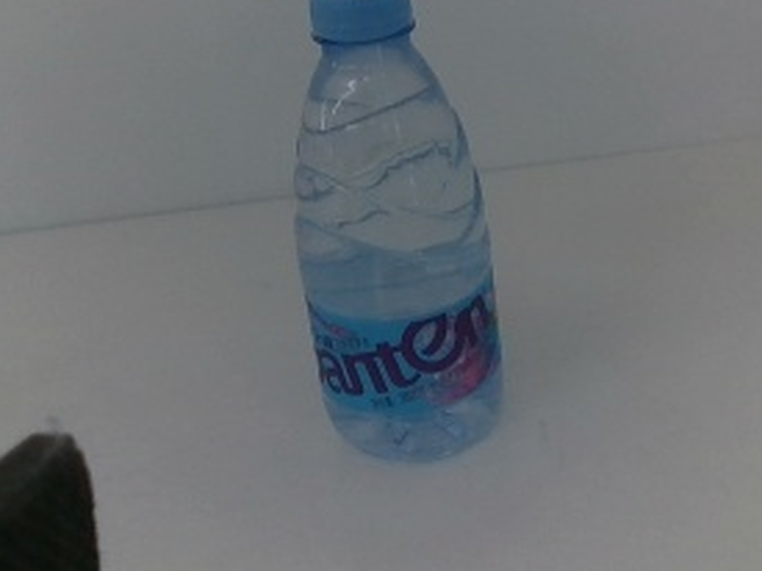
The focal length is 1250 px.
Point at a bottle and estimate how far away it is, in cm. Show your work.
Location: (389, 225)
Edge pixels: (297, 226), (479, 207)
Apparent size = √((479 - 297)² + (226 - 207)²) = 183 px
True size ≈ 6.0 cm
Distance = focal length × true size / apparent size = 1250 × 6.0 / 183 = 41.0 cm
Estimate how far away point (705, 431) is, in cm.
43.9
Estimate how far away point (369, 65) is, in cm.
38.6
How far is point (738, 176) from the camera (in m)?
0.625
